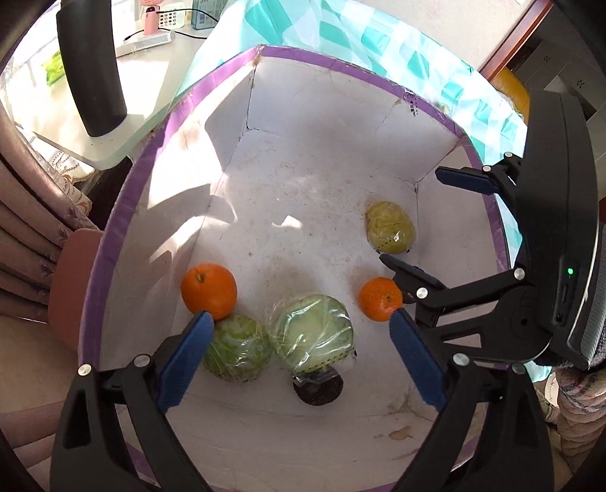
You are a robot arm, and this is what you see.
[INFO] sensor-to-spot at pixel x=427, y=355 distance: 7.2 centimetres
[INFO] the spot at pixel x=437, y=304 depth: 12.2 centimetres
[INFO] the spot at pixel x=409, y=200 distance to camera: 30.1 centimetres
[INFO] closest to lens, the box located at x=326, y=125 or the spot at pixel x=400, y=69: The box located at x=326, y=125
